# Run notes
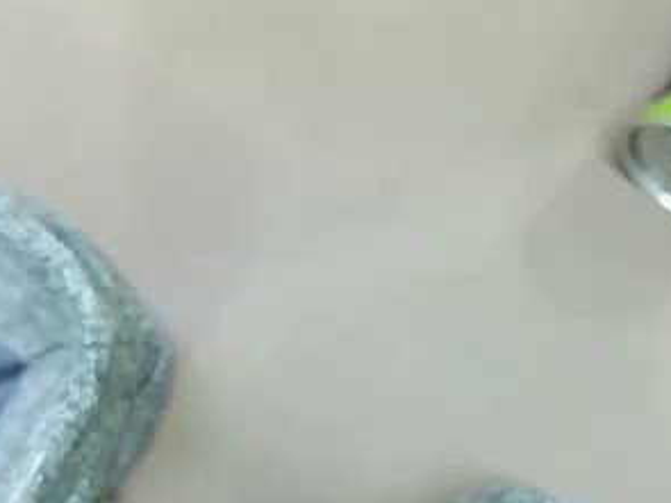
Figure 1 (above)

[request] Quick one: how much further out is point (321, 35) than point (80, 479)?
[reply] By about 0.090 m.
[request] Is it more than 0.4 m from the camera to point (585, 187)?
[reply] Nope.
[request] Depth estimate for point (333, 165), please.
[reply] About 0.268 m.
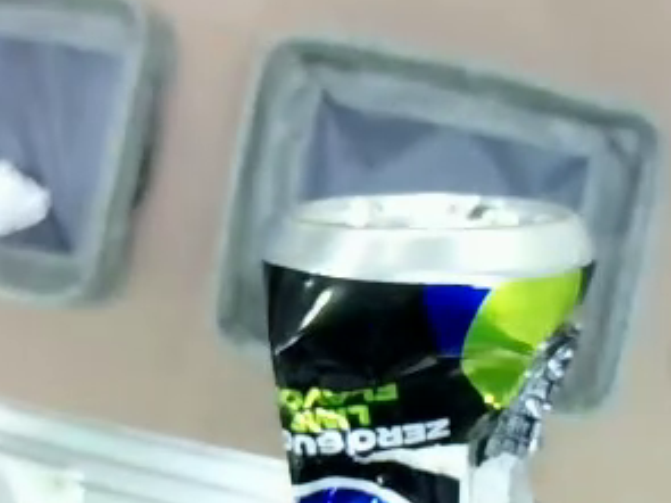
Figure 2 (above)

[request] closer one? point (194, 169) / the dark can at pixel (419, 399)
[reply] That would be the dark can at pixel (419, 399).
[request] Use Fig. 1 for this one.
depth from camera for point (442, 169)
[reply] About 0.269 m.
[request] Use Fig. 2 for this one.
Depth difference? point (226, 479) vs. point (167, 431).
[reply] Estimated 0.139 m.
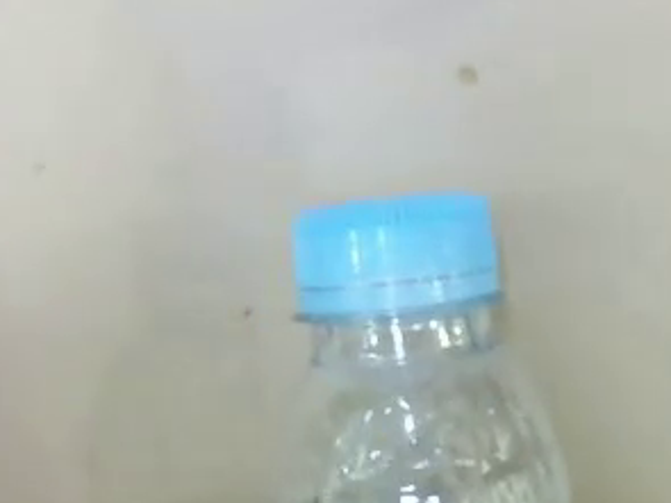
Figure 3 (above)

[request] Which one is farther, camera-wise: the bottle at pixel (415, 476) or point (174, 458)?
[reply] Point (174, 458) is more distant.
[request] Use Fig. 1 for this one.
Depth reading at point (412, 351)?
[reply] Its depth is about 0.253 m.
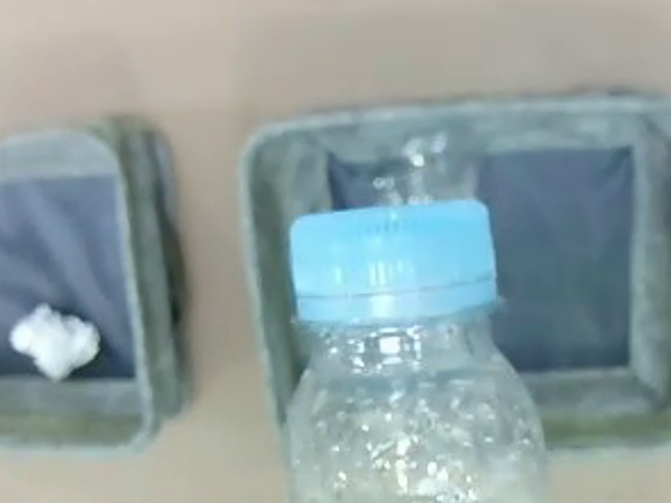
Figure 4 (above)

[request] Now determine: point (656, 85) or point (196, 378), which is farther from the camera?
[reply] Point (196, 378).
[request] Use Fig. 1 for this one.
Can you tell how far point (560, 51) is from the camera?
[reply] About 0.284 m from the camera.
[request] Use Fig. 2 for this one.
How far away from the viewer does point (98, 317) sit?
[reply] The camera is 0.640 m from point (98, 317).
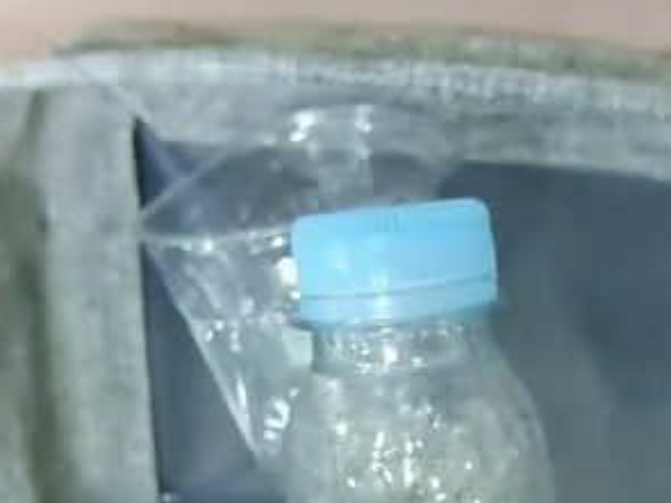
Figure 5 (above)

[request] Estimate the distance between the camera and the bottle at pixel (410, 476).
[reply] Its depth is about 0.103 m.
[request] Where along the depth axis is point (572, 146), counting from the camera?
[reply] Looks like 0.247 m.
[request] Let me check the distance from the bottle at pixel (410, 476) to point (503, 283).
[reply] It comes to 0.173 m.
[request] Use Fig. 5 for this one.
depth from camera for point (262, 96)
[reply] Somewhere near 0.256 m.
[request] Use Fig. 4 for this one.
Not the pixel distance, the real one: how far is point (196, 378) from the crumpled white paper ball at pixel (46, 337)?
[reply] 0.122 m or so.
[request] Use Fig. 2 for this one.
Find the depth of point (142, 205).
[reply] Depth: 0.636 m.
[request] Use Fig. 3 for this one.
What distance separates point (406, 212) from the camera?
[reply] About 0.113 m.
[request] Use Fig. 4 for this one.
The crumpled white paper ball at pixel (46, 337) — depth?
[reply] Around 0.616 m.
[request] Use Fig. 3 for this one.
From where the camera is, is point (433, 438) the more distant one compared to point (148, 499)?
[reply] Nope.
